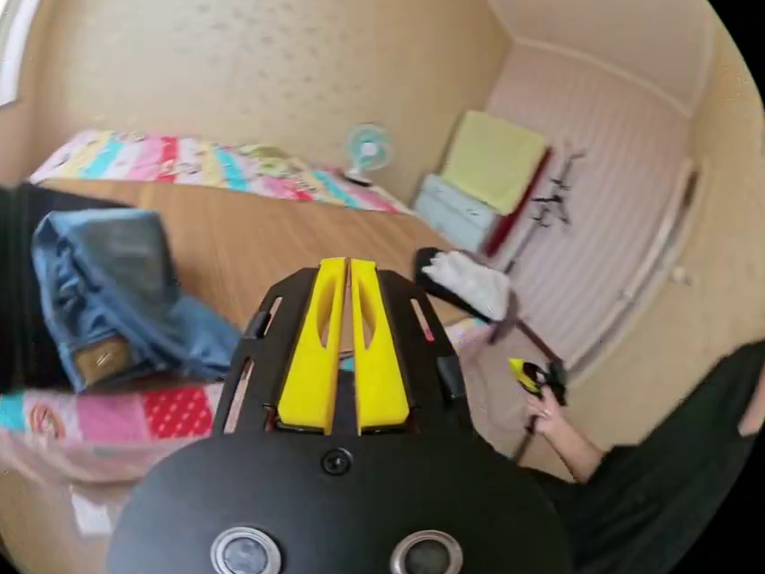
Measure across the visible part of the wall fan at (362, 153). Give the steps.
Real size ≈ 35.9 cm
Edges: (348, 152), (390, 157)
Size in the image = √((390 − 348)² + (157 − 152)²) = 42 px
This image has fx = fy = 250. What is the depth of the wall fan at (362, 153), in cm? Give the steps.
Depth = focal length × real size / size in the image = 250 × 35.9 / 42 = 213.7 cm
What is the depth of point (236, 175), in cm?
127.9
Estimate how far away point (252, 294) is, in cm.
68.4
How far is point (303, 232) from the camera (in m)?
1.081
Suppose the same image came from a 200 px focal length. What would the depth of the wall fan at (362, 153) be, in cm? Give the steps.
Depth = focal length × real size / size in the image = 200 × 35.9 / 42 = 171.0 cm
